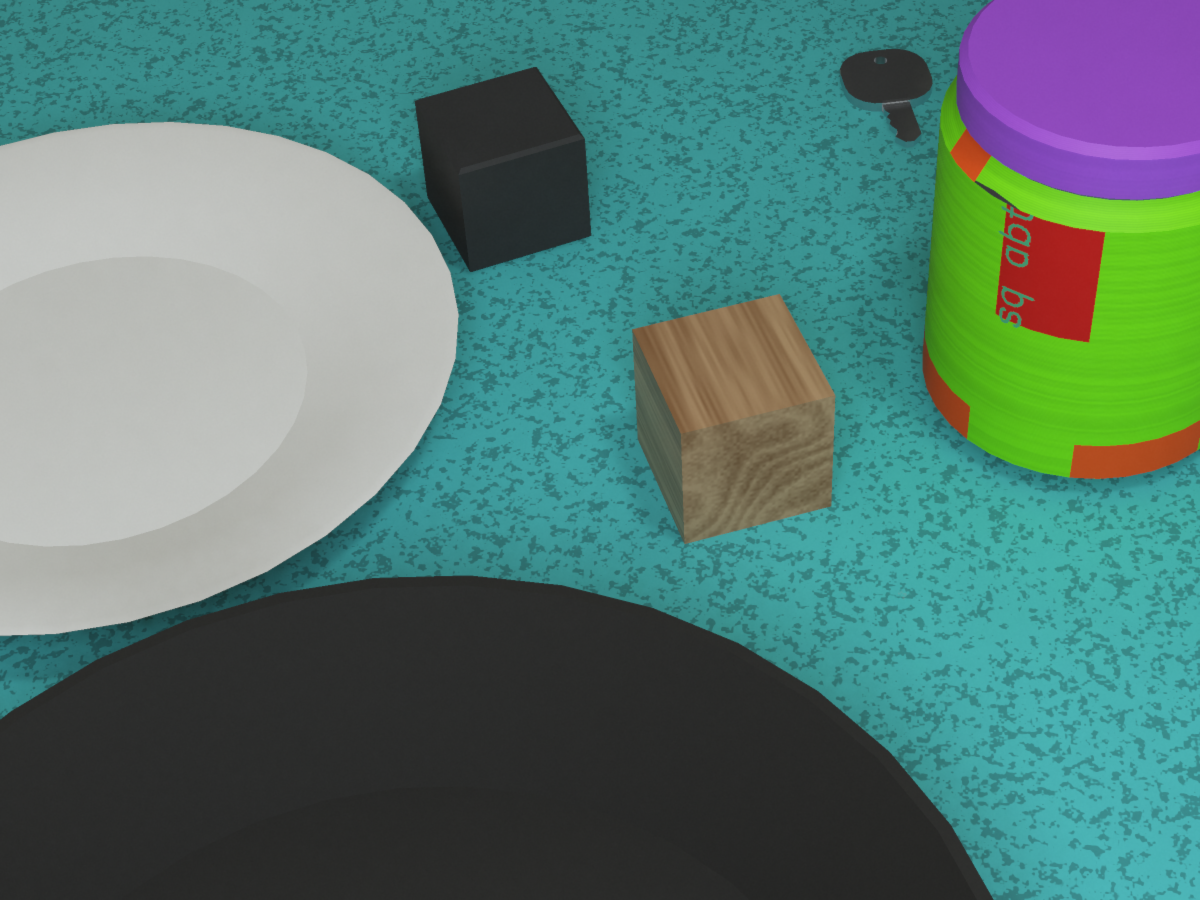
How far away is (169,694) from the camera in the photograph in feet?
1.583

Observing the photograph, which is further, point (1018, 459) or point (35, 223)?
point (35, 223)

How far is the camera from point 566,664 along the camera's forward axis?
48.7cm

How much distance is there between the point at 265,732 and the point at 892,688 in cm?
14.5

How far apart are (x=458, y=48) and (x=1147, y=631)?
0.303m

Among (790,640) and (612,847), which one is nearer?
(612,847)

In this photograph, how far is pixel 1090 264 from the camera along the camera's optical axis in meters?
0.506

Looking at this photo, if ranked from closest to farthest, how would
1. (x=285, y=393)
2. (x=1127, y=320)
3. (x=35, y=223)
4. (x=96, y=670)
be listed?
(x=96, y=670), (x=1127, y=320), (x=285, y=393), (x=35, y=223)

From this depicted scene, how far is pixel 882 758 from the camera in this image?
44.9 centimetres

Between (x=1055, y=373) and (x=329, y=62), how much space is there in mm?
280

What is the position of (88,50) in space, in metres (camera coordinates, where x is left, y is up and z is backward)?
(0.164, 0.128, -0.715)

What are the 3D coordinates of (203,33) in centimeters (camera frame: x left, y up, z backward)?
(12.8, 13.5, -71.9)

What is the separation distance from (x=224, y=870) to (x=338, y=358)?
160mm

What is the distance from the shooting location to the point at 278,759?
1.620ft

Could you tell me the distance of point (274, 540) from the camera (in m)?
0.537

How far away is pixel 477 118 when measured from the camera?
2.030ft

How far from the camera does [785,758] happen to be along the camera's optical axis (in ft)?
1.528
